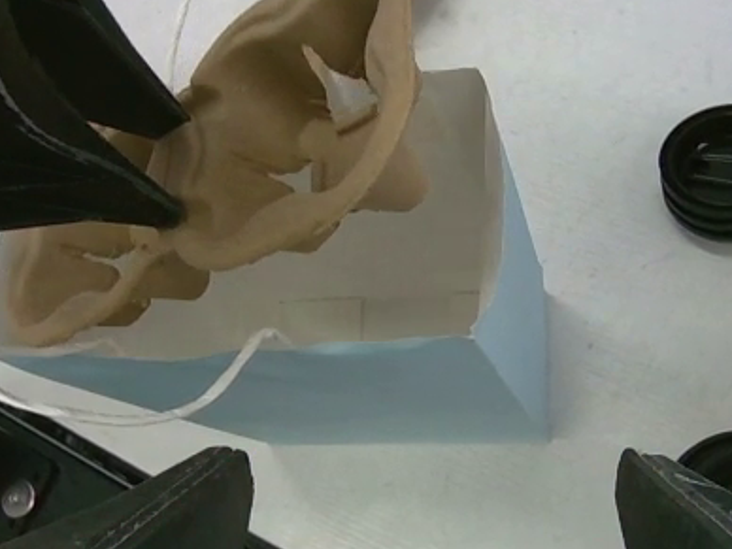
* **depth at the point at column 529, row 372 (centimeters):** 40.7
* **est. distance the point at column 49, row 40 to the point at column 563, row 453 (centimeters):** 38.9
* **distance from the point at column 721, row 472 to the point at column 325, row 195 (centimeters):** 27.4
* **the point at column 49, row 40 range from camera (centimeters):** 24.2
